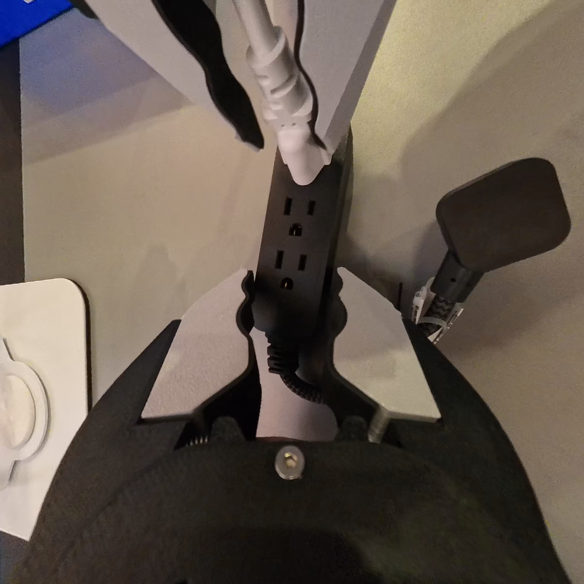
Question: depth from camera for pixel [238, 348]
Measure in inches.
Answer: 3.1

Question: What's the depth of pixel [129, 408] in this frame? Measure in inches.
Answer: 2.5

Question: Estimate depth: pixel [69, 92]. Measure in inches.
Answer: 8.6

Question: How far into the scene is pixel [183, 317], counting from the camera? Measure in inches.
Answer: 3.6

